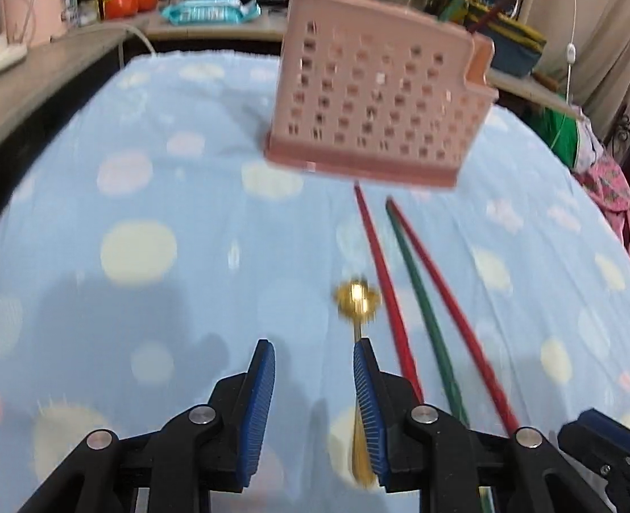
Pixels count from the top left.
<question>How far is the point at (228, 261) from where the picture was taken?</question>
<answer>0.214 metres</answer>
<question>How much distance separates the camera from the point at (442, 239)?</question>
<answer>0.261 metres</answer>
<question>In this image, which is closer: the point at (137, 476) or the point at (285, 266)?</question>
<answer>the point at (137, 476)</answer>
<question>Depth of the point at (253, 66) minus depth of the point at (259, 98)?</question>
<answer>0.072 metres</answer>
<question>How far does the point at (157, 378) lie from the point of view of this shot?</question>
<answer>0.157 metres</answer>
